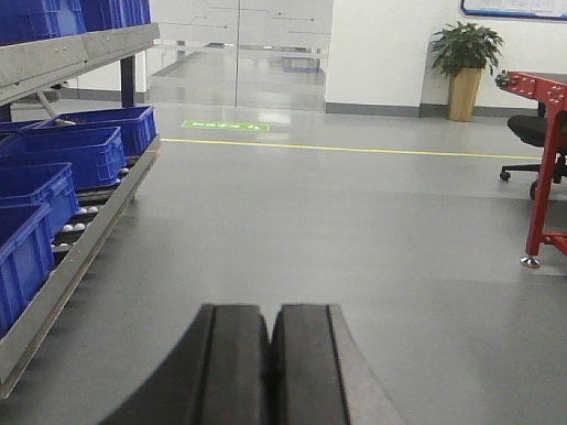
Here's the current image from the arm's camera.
- Do you think the point at x=154, y=320 or the point at x=46, y=314 is closer to the camera?
[A] the point at x=154, y=320
[B] the point at x=46, y=314
- B
- Assess if the point at x=257, y=383 is at a larger distance from the camera than the point at x=249, y=177.
[A] Yes
[B] No
- B
- How much distance separates the camera from the point at x=172, y=361?
[A] 0.10m
[B] 0.03m
[C] 0.05m
- A
- Please tell me the depth of the point at x=358, y=175 as seen from the camera.
[A] 0.97m
[B] 1.83m
[C] 3.45m
- C
- Now find how far the point at x=249, y=177 is from the point at x=172, y=361.
[A] 3.19m
[B] 4.64m
- A
- Distance of the point at x=300, y=227 from the lens?
[A] 1.24m
[B] 2.59m
[C] 5.39m
[D] 11.21m
- B
